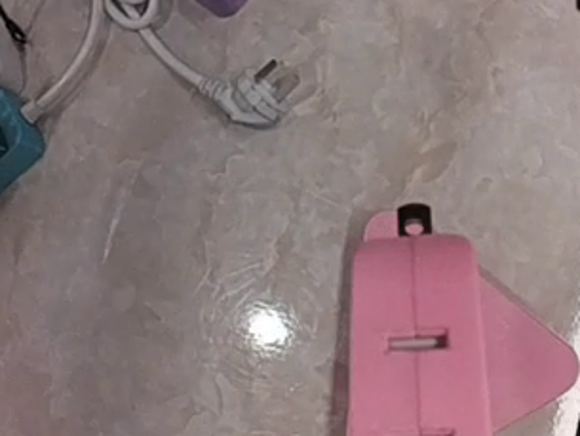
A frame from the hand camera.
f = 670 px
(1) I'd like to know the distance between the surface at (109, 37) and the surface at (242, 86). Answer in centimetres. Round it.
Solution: 12 centimetres.
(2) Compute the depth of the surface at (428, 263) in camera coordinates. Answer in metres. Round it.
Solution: 0.08 metres.
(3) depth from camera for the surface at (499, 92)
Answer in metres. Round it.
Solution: 0.38 metres.
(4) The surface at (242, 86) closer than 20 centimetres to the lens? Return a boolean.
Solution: False
